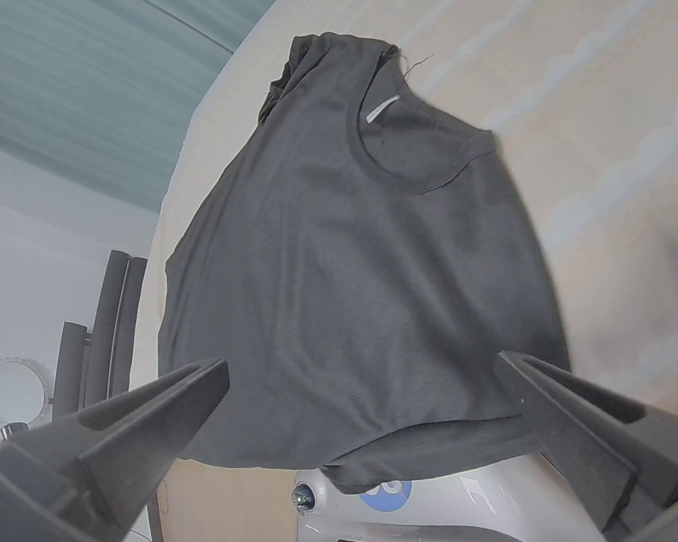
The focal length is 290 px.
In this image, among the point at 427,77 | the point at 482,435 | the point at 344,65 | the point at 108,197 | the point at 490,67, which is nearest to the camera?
the point at 482,435

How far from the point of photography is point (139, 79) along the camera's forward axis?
131.2cm

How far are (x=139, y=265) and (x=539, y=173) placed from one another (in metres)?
2.578

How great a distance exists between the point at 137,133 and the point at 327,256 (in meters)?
2.224

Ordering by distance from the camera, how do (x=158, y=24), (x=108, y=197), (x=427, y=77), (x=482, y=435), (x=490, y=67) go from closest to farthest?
(x=482, y=435), (x=490, y=67), (x=427, y=77), (x=158, y=24), (x=108, y=197)

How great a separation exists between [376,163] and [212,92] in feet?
3.936

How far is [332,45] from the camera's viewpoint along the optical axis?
302 mm

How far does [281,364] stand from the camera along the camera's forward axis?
0.772ft

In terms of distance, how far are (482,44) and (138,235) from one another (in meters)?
2.718

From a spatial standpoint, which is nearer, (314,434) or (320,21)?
(314,434)

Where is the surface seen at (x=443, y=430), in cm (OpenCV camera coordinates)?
(5.1, 8.2, 13.4)

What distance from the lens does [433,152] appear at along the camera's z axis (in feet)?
0.564

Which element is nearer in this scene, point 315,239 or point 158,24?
point 315,239

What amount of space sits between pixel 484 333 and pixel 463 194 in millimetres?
77

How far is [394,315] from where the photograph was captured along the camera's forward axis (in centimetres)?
16.9

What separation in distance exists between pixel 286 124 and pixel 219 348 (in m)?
0.286

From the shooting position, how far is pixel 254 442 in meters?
0.246

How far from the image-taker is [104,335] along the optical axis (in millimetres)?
1736

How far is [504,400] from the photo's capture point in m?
0.120

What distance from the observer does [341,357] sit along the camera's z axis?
0.192m

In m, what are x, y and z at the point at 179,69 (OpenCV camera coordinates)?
(-0.967, -1.134, 1.308)

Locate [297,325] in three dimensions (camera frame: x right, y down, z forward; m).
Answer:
(-0.033, 0.044, 0.232)

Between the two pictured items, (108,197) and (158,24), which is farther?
(108,197)
